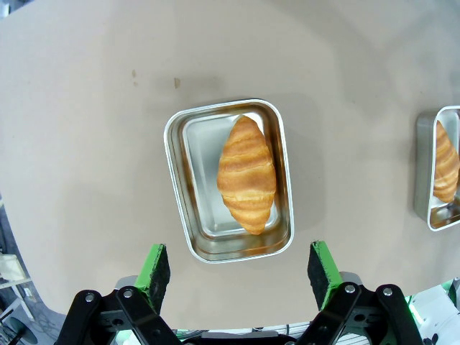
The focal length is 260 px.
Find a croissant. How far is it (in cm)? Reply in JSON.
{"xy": [246, 180], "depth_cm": 28.8}
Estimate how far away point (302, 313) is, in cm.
40.2
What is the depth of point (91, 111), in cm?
31.5
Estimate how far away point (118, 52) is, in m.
0.294
